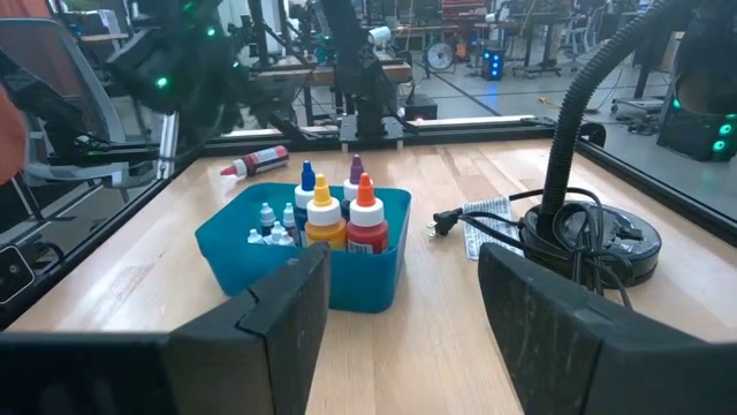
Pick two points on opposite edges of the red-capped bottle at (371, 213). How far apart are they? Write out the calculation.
Physical size ~ 2.6 cm
Edges: (350, 213), (384, 213)
Size in pixels = 384 - 350 = 34 px
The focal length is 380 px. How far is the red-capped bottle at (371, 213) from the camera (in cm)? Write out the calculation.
Distance = focal length * physical size / size in pixels = 380 * 2.6 / 34 = 29.1 cm
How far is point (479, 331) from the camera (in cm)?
30.0
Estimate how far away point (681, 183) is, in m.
2.422
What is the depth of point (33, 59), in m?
0.958
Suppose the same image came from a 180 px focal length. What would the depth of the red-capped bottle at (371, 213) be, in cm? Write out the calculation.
Distance = focal length * physical size / size in pixels = 180 * 2.6 / 34 = 13.8 cm
